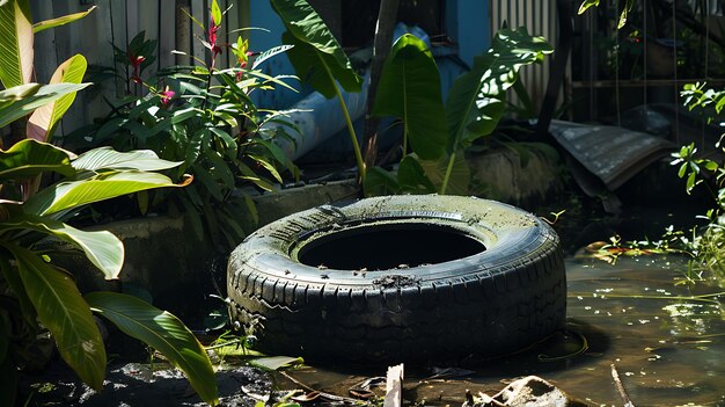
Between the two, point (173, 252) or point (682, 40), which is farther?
point (682, 40)

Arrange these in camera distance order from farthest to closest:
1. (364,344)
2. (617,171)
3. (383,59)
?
(617,171) → (383,59) → (364,344)

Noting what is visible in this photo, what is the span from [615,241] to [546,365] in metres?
2.70

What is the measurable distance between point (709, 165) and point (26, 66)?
3799mm

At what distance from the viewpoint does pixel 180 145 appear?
5.30 m

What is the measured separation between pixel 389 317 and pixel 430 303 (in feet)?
0.58

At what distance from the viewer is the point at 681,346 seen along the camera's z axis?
4719mm

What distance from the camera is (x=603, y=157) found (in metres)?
9.11

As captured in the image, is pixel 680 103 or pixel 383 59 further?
pixel 680 103

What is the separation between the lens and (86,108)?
5816 mm

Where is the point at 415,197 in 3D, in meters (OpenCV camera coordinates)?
(0.28, -0.03, 5.65)

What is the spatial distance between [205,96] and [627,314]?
2435mm

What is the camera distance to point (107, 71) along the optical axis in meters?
5.82

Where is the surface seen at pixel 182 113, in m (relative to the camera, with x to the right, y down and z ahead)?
(-0.90, -0.45, 5.34)

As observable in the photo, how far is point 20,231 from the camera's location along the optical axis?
12.8 feet

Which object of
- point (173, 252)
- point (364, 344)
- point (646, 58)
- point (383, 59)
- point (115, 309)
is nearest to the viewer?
point (115, 309)

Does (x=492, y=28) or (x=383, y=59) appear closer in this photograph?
(x=383, y=59)

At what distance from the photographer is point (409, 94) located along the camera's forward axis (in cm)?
653

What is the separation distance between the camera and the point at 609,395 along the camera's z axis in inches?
157

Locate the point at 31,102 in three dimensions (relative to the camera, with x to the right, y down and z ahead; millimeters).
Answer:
(-1134, -346, 3654)

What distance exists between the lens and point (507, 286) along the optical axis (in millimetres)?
4562

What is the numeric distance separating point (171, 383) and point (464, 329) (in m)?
1.22

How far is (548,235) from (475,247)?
47cm
